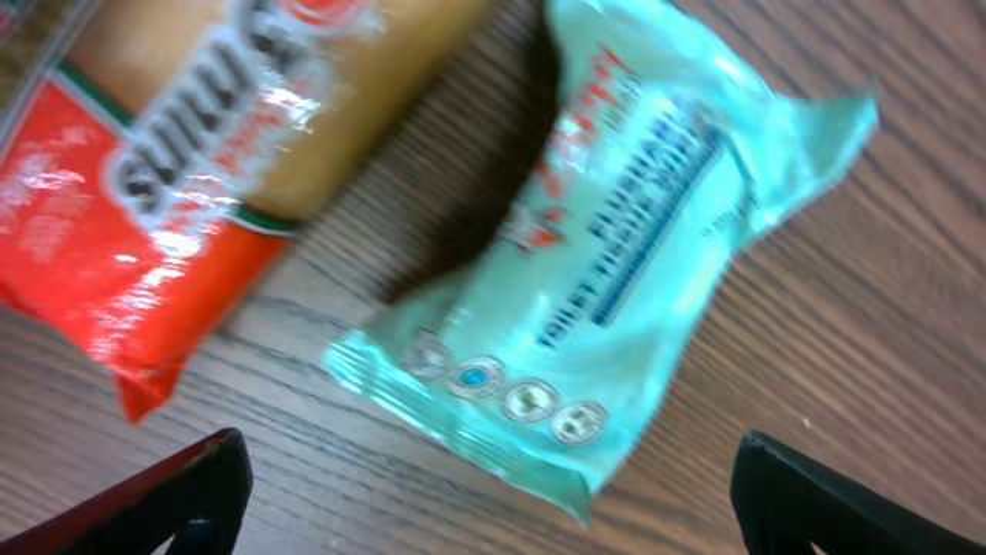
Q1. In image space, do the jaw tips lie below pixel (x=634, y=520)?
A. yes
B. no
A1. B.

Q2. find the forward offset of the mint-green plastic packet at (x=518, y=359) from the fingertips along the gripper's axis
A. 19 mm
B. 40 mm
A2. A.

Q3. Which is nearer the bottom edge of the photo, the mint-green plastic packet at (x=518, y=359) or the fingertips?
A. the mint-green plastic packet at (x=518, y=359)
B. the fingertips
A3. B.

